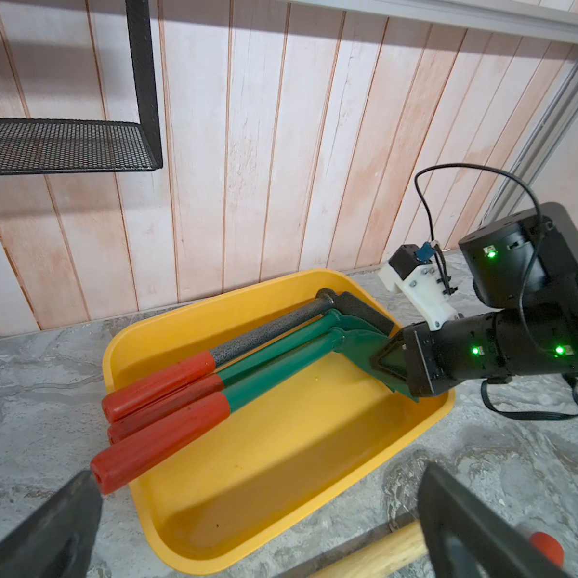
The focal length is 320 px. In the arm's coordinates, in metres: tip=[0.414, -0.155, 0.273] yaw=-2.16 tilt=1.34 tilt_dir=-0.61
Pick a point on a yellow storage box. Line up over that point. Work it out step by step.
Yellow storage box: at (280, 451)
Going straight down, the gripper lands: below the image
Gap right in the image ≈ 0.047 m
Gap up in the image ≈ 0.129 m
Image right, in the arm's axes = (cos(yaw), sin(yaw)) = (cos(-2.16), sin(-2.16)) = (-0.556, -0.831)
Image up, in the arm's axes = (-sin(yaw), cos(yaw)) = (0.831, -0.556)
Move = gap right × image right + gap up × image up = 0.047 × (-0.556, -0.831) + 0.129 × (0.831, -0.556) = (0.081, -0.111) m
Target = tip + move = (0.414, -0.155) + (0.081, -0.111) = (0.495, -0.266) m
Length of the move = √(0.081² + (-0.111)²) = 0.137 m
Lined up before the move (within 0.02 m)? 0.137 ≥ 0.02, so no
